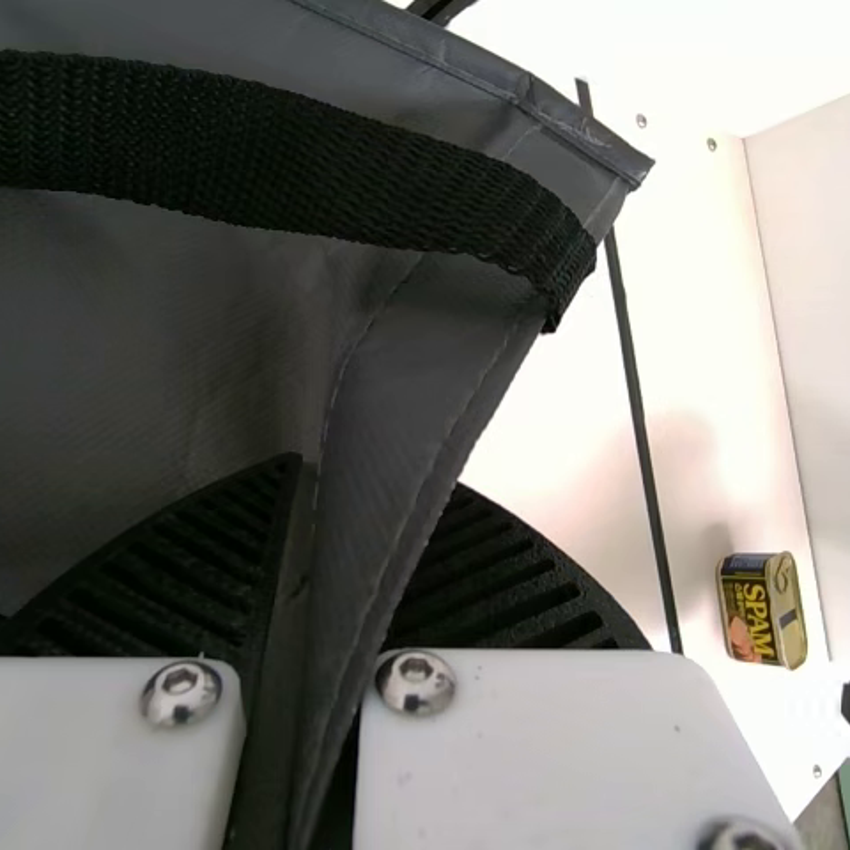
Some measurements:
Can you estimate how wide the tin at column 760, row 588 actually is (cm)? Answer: Maybe 6.5 cm.
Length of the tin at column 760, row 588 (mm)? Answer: close to 94 mm
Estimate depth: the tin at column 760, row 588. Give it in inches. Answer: I'd estimate 23.2 in.
